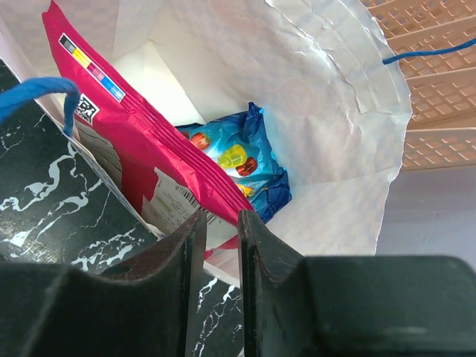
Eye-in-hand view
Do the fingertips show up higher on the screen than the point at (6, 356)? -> yes
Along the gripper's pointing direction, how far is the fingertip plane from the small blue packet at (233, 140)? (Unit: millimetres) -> 200
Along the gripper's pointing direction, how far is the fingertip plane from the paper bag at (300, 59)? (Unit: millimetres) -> 200
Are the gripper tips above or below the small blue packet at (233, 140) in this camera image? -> below
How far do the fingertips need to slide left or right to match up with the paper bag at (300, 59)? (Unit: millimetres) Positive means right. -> 74
